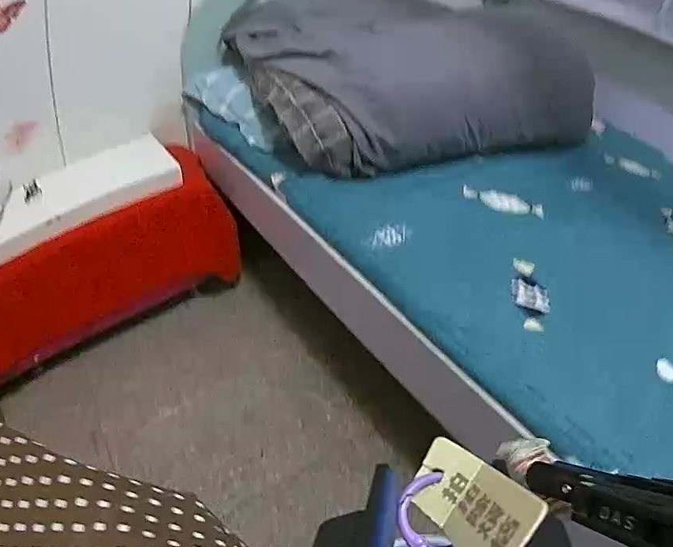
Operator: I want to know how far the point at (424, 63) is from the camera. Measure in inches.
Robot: I'd say 37.4 in.
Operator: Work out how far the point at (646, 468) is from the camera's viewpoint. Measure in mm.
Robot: I'd say 460 mm.
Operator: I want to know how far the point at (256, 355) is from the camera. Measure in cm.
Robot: 117.9 cm from the camera.
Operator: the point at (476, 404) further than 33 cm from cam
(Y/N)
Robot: Y
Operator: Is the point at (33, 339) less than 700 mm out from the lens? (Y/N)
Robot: N
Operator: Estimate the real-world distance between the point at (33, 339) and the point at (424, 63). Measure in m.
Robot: Best guess: 1.084 m.
